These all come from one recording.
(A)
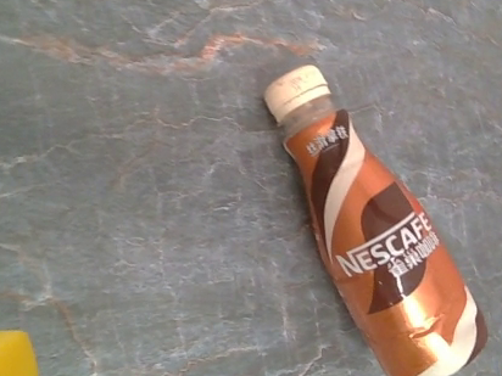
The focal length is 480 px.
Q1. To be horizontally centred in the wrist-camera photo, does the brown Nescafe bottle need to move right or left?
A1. Left.

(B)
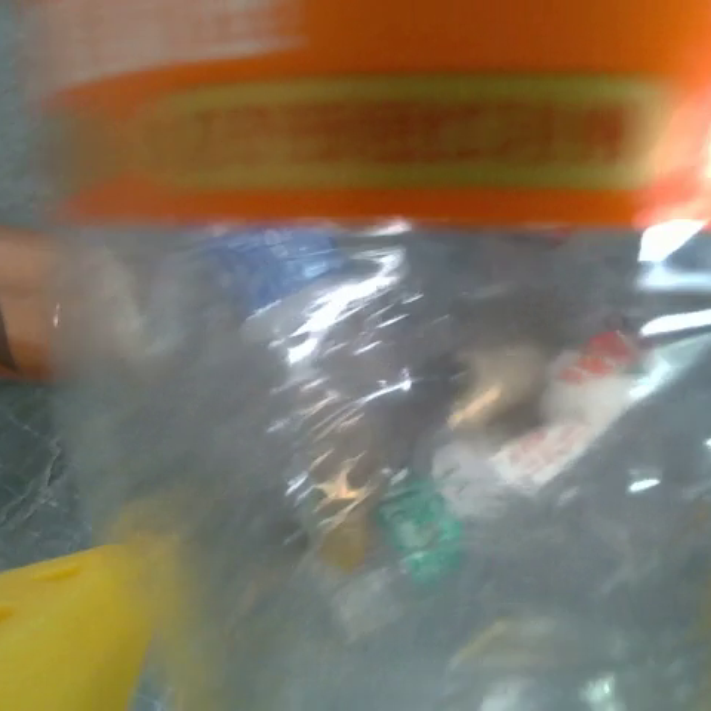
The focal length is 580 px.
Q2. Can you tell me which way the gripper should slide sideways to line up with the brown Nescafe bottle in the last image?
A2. Left.

